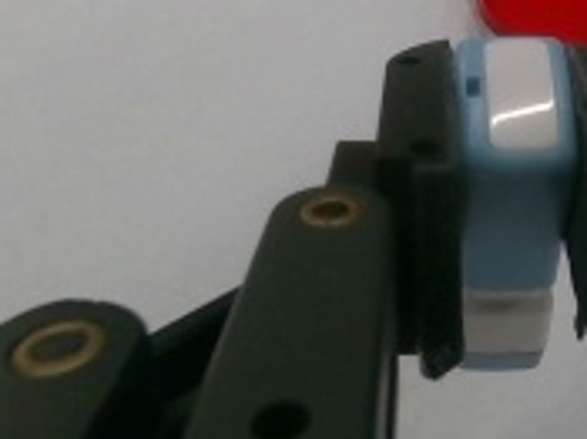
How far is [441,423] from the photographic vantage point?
181 millimetres

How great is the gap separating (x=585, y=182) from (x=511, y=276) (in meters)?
0.022

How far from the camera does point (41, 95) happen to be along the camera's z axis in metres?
0.281

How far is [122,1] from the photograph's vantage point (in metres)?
0.312

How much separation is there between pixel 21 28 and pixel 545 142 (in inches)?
10.34

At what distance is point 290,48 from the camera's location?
0.917 feet

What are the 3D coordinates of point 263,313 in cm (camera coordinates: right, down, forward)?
(-0.2, 0.8, 6.6)

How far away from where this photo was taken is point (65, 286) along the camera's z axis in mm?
226

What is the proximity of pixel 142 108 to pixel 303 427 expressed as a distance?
0.225 m

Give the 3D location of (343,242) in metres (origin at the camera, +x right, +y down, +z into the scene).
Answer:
(0.005, 0.002, 0.074)

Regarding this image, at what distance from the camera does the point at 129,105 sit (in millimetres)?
272

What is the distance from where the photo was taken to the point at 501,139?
94 millimetres

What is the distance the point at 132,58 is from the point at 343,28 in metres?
0.079

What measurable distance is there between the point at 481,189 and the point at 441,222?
17 millimetres

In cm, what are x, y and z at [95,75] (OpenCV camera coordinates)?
(-7.0, -5.3, 28.5)

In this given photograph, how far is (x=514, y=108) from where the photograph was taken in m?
0.096

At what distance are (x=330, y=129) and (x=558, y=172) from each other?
0.160 metres

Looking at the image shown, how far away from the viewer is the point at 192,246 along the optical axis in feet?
0.747
